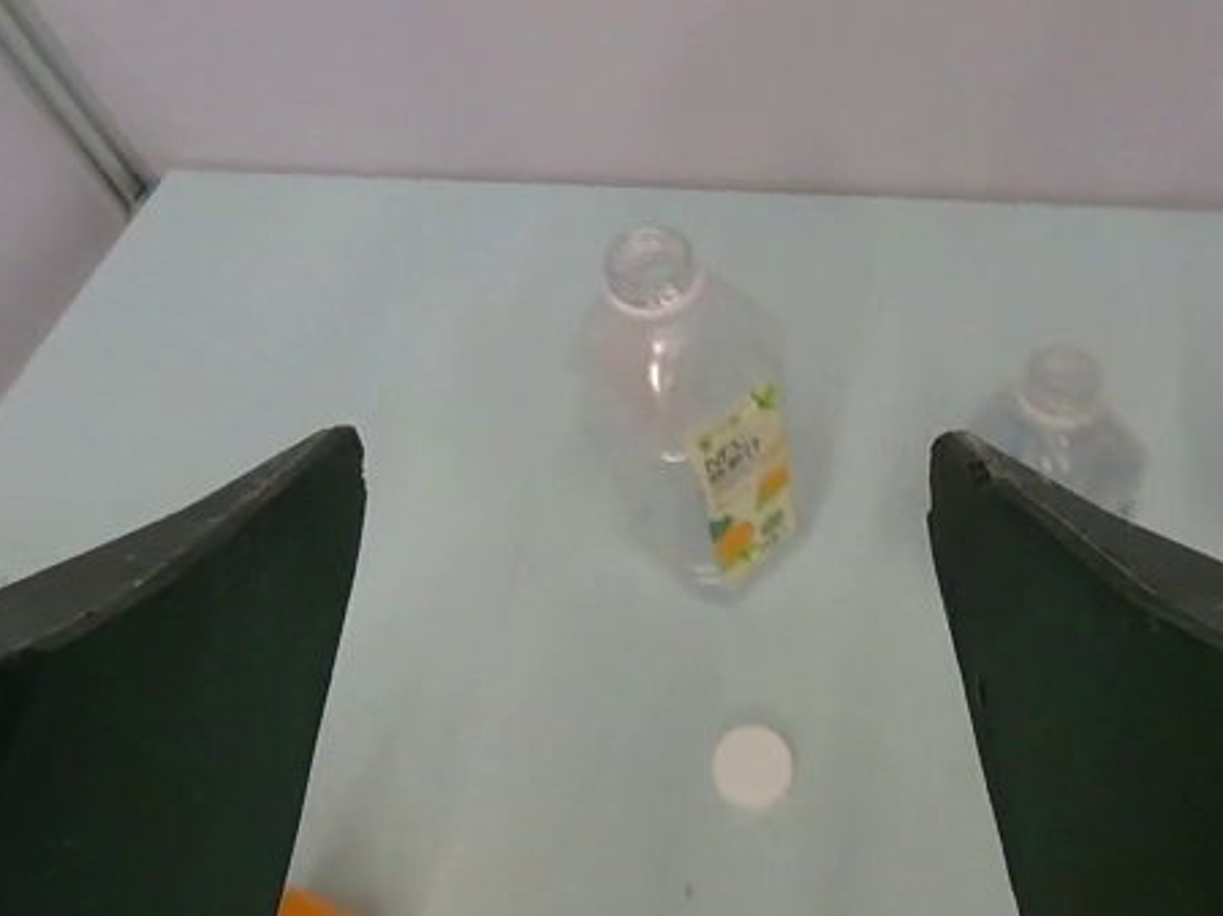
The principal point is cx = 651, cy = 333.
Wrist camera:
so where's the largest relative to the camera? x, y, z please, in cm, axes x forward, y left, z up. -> [44.2, -1.8, -3.7]
